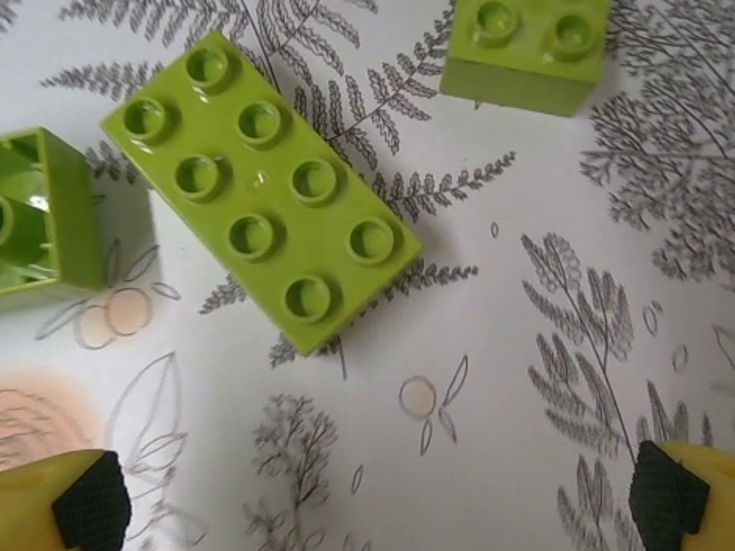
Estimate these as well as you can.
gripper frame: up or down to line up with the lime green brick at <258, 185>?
Up.
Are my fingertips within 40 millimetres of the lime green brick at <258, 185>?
No.
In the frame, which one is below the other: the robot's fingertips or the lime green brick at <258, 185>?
The robot's fingertips.
